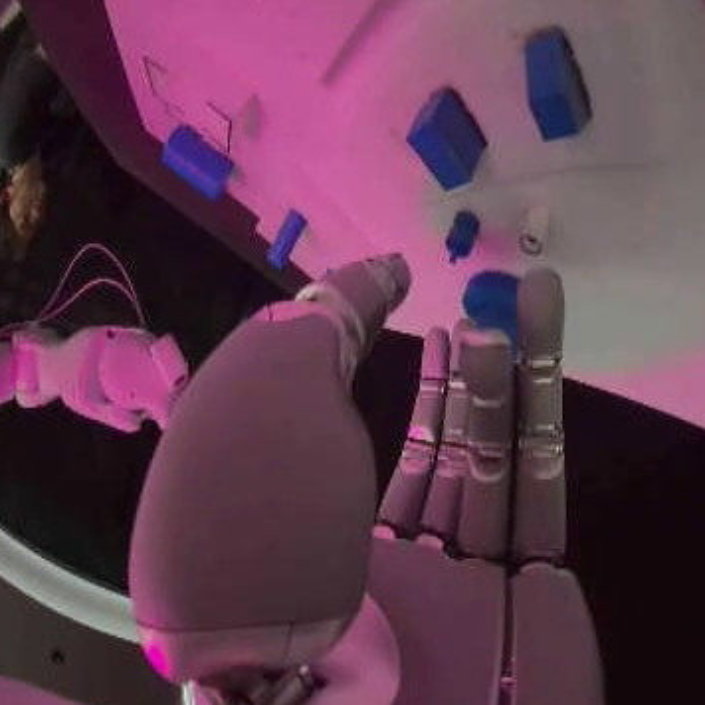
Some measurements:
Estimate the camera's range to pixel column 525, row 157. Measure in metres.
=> Roughly 0.070 metres.
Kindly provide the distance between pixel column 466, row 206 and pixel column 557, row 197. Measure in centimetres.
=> Roughly 4.4 centimetres.
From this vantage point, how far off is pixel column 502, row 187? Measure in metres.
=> Roughly 0.087 metres.
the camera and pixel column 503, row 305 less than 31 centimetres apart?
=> Yes.
